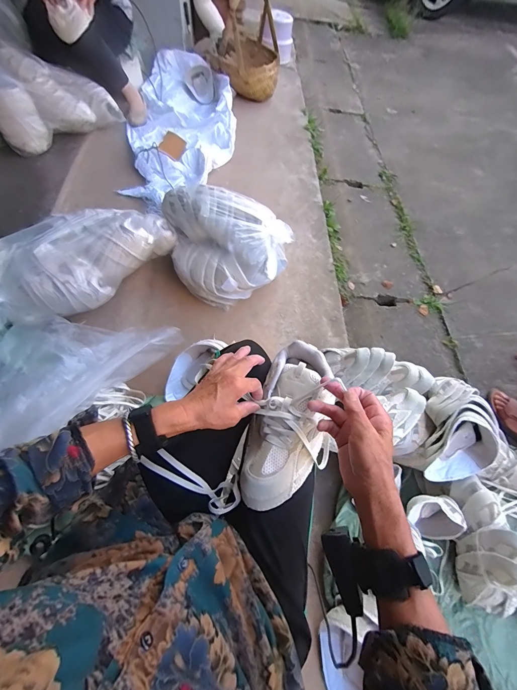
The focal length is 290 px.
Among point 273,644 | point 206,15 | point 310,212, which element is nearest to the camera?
point 273,644

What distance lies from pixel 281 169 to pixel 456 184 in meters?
0.92

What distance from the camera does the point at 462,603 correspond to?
62.8 cm

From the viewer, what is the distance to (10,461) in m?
0.26

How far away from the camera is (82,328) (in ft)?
2.56

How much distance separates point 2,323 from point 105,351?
0.30 m

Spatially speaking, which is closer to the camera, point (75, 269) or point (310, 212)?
point (75, 269)

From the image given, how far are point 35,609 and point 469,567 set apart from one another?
81.3 centimetres

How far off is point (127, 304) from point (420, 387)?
37.28 inches

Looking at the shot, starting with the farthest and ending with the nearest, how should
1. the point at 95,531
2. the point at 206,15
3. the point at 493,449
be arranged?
the point at 206,15 > the point at 493,449 > the point at 95,531

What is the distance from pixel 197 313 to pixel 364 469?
80.0 cm

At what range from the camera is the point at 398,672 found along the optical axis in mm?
214

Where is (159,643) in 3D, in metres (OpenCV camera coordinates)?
(-0.083, 0.250, 0.239)

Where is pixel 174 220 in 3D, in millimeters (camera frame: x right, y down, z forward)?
(-266, -395, 905)

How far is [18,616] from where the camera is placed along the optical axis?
0.661ft

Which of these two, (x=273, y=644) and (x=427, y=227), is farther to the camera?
(x=427, y=227)

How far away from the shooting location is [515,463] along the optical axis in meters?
0.74

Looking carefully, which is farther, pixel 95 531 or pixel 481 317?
pixel 481 317

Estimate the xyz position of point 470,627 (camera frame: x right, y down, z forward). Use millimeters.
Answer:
(448, 597, 603)

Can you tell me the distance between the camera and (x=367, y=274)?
3.767ft

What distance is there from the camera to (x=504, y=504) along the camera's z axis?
2.350ft

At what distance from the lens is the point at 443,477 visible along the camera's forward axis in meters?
0.68

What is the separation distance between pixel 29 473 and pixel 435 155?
2151 mm
